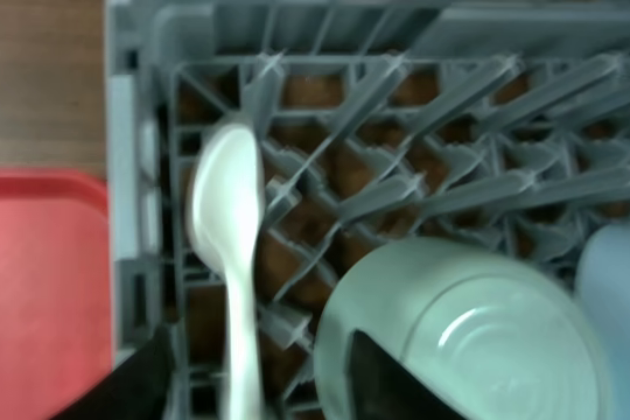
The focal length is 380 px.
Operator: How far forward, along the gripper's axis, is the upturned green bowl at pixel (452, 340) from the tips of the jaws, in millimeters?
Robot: roughly 35 mm
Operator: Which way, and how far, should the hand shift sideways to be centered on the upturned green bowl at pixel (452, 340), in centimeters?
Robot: right: 7.0 cm
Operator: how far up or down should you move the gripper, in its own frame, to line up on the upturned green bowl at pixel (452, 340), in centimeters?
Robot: down: 3.1 cm
